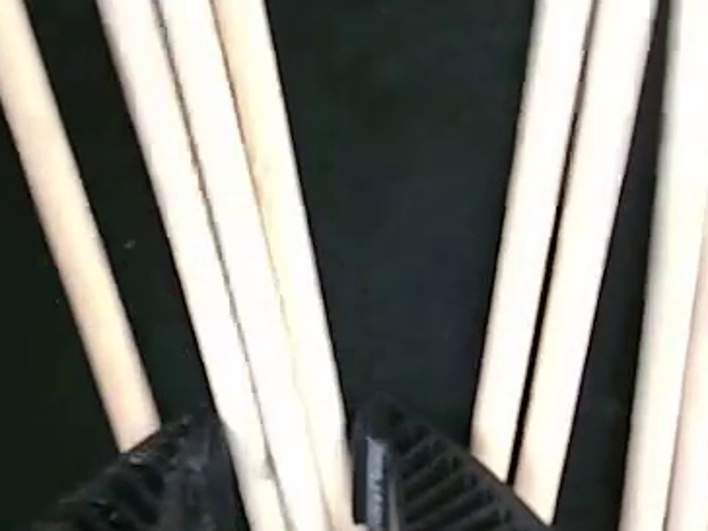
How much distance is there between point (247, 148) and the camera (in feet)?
0.352

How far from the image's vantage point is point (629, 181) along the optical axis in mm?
114

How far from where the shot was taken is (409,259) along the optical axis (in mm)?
114

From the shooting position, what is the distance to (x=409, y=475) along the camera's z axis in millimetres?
107

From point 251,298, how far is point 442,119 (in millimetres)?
32

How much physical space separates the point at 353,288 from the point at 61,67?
4.4 centimetres

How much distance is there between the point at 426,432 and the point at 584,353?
2.4 centimetres

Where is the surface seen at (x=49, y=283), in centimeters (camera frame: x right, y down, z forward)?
(-3.9, 0.2, 11.0)

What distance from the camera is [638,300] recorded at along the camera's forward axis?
4.69 inches

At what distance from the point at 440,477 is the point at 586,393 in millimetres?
27

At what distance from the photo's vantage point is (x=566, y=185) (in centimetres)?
11.3

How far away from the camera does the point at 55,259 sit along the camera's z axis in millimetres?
109

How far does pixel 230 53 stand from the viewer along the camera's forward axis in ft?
0.341

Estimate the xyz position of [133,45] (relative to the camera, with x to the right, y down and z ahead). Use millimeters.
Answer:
(-25, -25, 102)

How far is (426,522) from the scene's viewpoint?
10.0 cm

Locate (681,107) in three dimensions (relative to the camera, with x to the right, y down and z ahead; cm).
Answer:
(3.9, -1.9, 11.1)

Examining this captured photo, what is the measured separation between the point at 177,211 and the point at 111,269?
1.2 cm

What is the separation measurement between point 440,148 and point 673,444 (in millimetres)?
54
